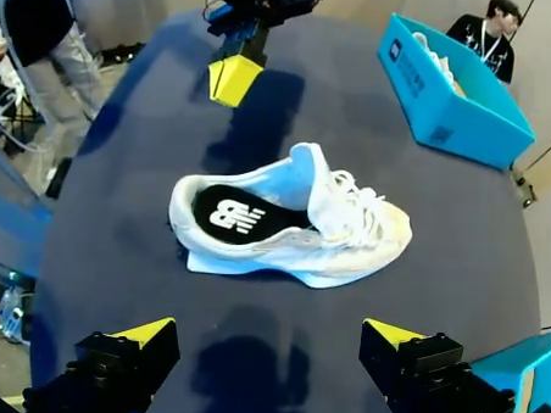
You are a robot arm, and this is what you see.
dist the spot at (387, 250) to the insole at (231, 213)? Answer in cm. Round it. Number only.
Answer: 18
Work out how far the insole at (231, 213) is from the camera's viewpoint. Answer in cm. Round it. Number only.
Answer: 27
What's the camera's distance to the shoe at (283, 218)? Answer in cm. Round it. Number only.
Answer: 30
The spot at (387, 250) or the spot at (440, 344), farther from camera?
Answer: spot at (387, 250)
